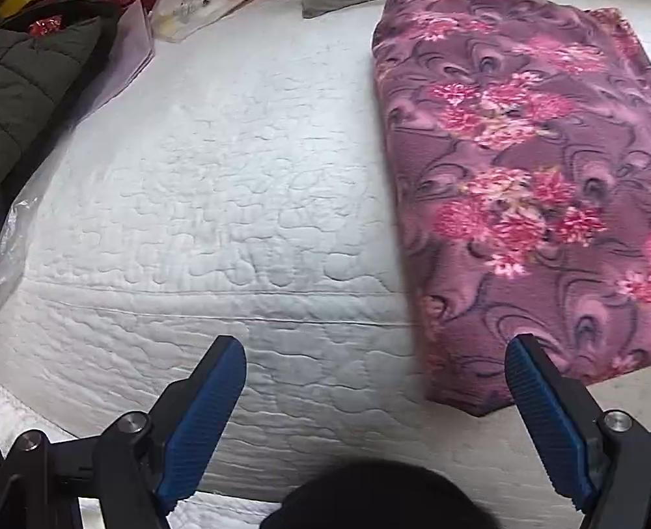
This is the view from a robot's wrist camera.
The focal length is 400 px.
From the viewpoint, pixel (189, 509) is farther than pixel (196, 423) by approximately 13.8 centimeters.
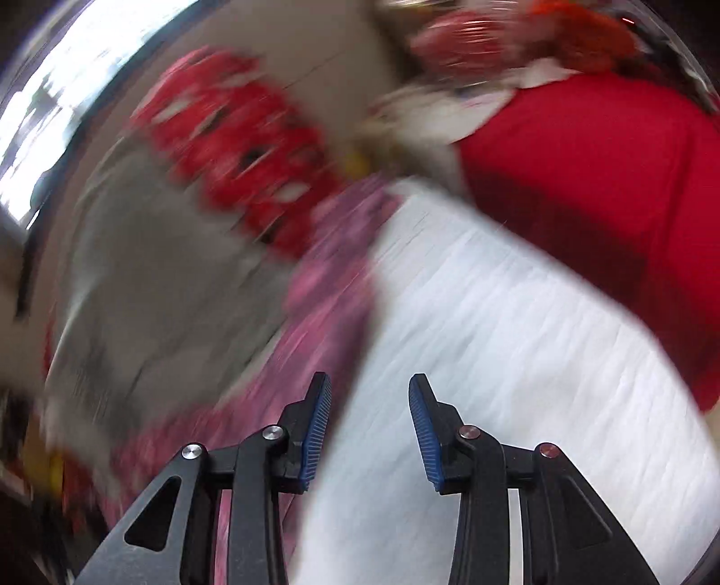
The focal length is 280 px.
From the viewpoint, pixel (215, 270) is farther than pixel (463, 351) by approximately 8.3 centimeters.
